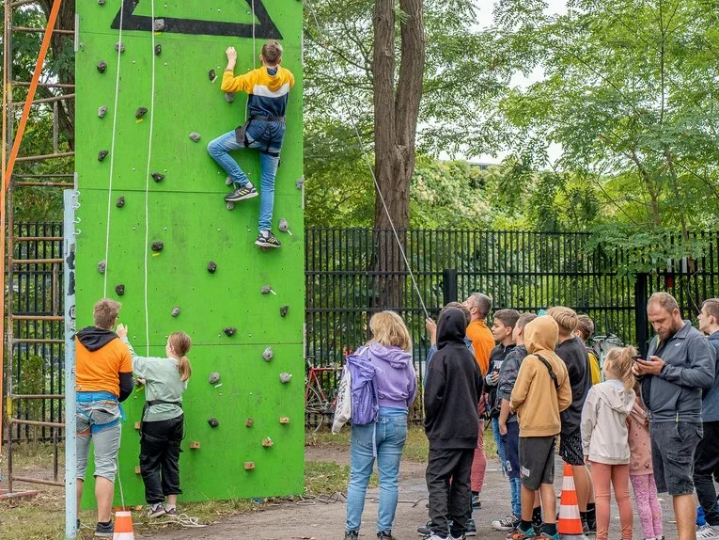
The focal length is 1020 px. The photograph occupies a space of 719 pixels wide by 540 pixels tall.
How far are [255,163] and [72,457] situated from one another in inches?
134

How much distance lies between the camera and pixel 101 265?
970cm

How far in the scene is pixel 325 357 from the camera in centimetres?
1612

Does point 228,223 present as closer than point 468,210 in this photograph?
Yes

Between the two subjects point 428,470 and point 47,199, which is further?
point 47,199

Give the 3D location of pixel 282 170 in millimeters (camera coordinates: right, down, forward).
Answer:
(-773, -996, 10258)

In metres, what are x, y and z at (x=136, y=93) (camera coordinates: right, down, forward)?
(-2.15, -1.70, 9.86)

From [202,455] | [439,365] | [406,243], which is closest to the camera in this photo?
[439,365]

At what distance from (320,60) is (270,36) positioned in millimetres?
10408

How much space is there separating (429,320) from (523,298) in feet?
25.6

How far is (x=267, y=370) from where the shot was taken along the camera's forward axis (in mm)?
10263

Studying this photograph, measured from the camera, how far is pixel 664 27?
17.5m

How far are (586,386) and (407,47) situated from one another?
11.1 meters

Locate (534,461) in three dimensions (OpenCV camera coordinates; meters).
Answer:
(1.32, 1.45, 7.71)

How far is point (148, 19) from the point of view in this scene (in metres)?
9.92

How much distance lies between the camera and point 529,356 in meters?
7.73

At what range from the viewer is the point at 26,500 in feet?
33.9

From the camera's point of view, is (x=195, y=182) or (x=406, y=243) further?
(x=406, y=243)

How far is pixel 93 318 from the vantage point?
9412 mm

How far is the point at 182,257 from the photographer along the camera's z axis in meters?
9.97

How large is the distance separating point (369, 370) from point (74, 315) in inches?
101

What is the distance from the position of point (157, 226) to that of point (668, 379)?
16.7 ft

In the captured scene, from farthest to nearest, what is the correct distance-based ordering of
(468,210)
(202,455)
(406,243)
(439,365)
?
(468,210) > (406,243) > (202,455) > (439,365)
